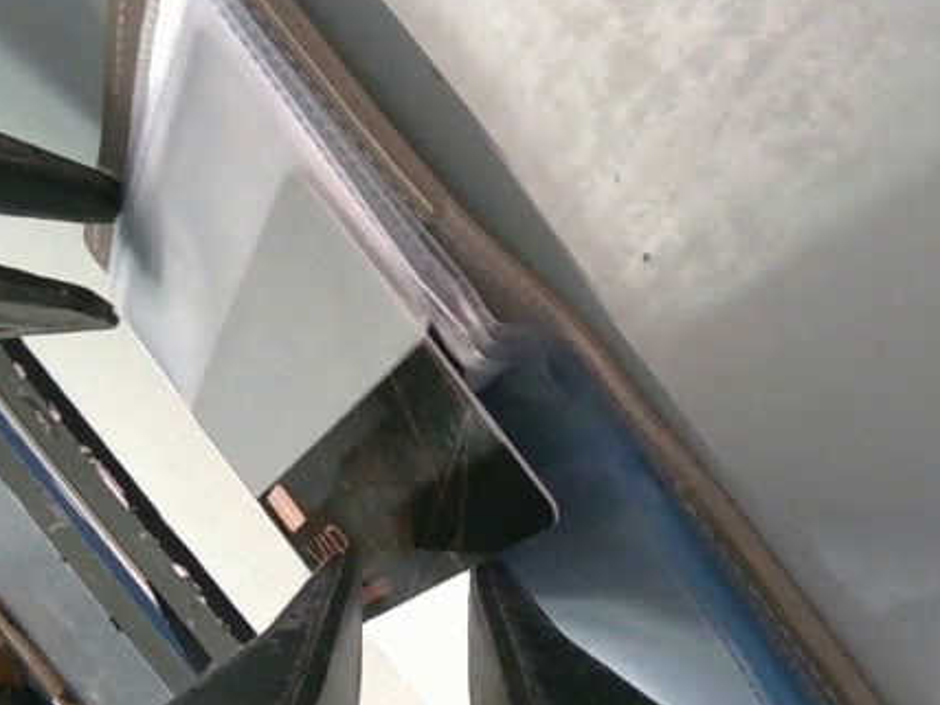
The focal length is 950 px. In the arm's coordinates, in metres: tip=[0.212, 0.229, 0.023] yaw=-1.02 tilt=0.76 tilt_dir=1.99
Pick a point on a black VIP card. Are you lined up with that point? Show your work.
Black VIP card: at (407, 486)
Going straight down, the gripper lands at: (417, 567)
Offset right in the picture ≈ -0.001 m
Offset up in the picture ≈ 0.017 m
Picture right, in the arm's axes = (cos(yaw), sin(yaw)) = (cos(-1.02), sin(-1.02)) = (0.523, -0.852)
Picture up, in the arm's axes = (-sin(yaw), cos(yaw)) = (0.852, 0.523)
Move = offset right * picture right + offset up * picture up = -0.001 * (0.523, -0.852) + 0.017 * (0.852, 0.523) = (0.014, 0.010) m
Goal = tip + move = (0.212, 0.229) + (0.014, 0.010) = (0.226, 0.239) m
Distance to move = sqrt(0.014^2 + 0.010^2) = 0.017 m
Lined up (within 0.02 m)? 0.017 < 0.02, so yes
